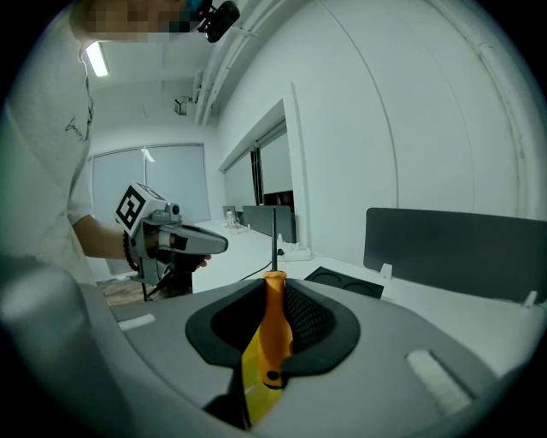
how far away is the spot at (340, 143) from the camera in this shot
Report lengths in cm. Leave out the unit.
53.0
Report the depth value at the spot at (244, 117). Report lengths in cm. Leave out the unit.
128.5
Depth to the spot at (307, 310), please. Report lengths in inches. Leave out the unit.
3.0
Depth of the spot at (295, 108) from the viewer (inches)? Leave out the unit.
26.5
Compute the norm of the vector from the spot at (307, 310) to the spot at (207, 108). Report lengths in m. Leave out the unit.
2.852
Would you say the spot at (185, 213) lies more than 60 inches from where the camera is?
Yes.
